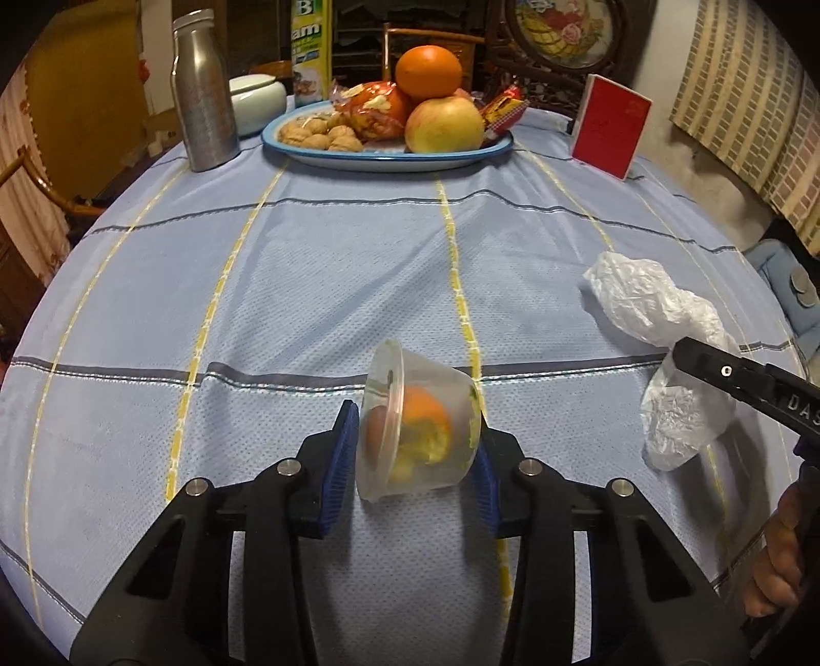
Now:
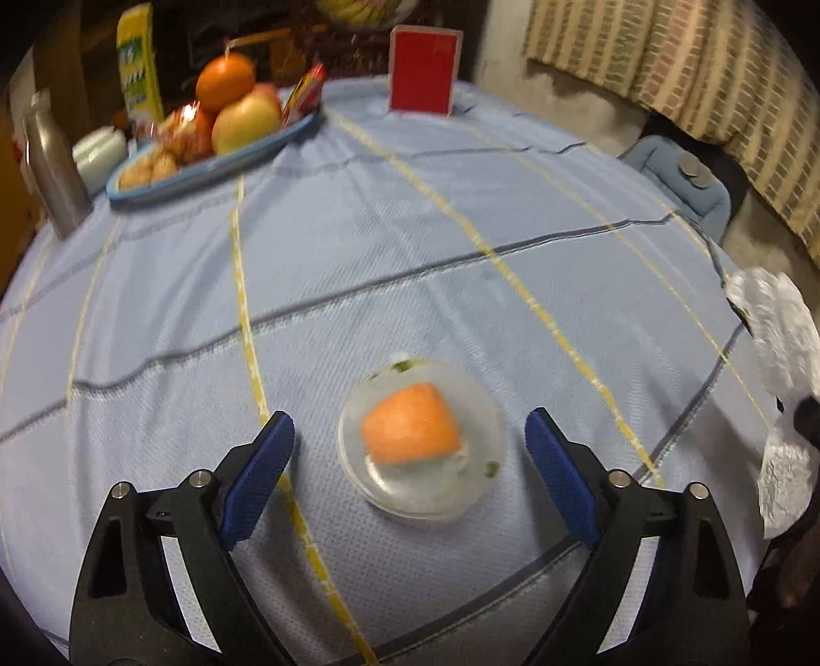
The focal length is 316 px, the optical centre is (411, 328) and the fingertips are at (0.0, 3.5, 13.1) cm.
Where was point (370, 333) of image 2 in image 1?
[592, 416]
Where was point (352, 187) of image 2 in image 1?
[562, 241]
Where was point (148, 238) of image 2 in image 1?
[324, 209]
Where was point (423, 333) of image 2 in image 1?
[632, 429]
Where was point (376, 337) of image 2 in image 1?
[597, 423]
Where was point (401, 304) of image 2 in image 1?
[616, 392]
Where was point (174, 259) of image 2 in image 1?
[366, 247]
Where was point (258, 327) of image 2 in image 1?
[489, 374]
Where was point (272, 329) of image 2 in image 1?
[505, 381]
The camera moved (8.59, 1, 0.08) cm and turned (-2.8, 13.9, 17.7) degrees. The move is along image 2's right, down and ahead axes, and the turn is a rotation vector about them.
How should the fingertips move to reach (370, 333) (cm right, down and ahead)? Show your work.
Match in image 1: (592, 416)
Lens distortion: too large to triangulate
Depth by eye ≈ 15.7 cm
Right of the camera = (x - centre x) × depth / focal length = (370 - 411) × 15.7 / 316 = -2.0 cm
Down from the camera = (y - centre y) × depth / focal length = (333 - 328) × 15.7 / 316 = 0.2 cm
Offset = (right, down, depth) - fingertips = (-2.0, 0.2, 15.7) - (0.0, 3.5, 13.1) = (-2.0, -3.3, 2.6) cm
If I closed now, would that point be between the fingertips? no
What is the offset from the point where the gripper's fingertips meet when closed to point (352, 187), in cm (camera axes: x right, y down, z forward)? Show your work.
Match in image 1: (562, 241)
Lens distortion: too large to triangulate
Depth by eye ≈ 24.2 cm
Right of the camera ≈ -4.9 cm
Down from the camera ≈ -11.7 cm
Offset = (right, down, depth) - fingertips = (-4.9, -11.7, 24.2) - (0.0, 3.5, 13.1) = (-4.9, -15.2, 11.1) cm
If I closed now, would that point be between the fingertips? no
